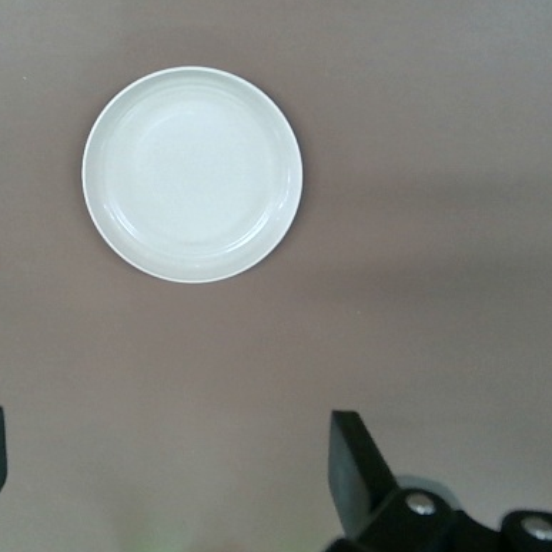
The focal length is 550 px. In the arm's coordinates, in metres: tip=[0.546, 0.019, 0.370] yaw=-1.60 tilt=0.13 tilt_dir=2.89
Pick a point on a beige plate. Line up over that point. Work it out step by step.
Beige plate: pixel (193, 174)
Going straight down, the gripper lands at: (204, 191)
Offset right in the picture ≈ -0.010 m
Offset up in the picture ≈ 0.016 m
Picture right, in the arm's axes = (cos(yaw), sin(yaw)) = (cos(-1.60), sin(-1.60)) = (-0.029, -1.000)
Picture up, in the arm's axes = (-sin(yaw), cos(yaw)) = (1.000, -0.029)
Move = offset right × picture right + offset up × picture up = -0.010 × (-0.029, -1.000) + 0.016 × (1.000, -0.029) = (0.016, 0.010) m
Goal = tip + move = (0.546, 0.019) + (0.016, 0.010) = (0.562, 0.029) m
Distance to move = √(0.016² + 0.010²) = 0.019 m
Lined up already (within 0.02 m)? 0.019 < 0.02, so yes
